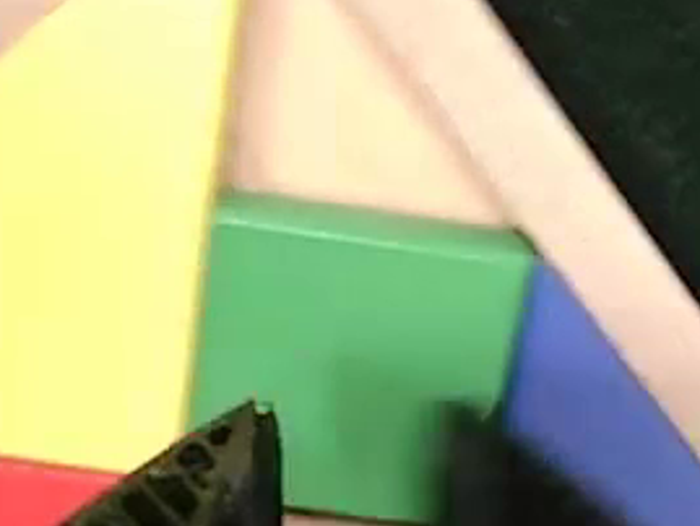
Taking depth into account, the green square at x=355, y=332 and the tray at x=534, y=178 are 26 mm apart.
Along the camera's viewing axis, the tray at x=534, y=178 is 123 mm out.
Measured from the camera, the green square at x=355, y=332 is 128 mm away.
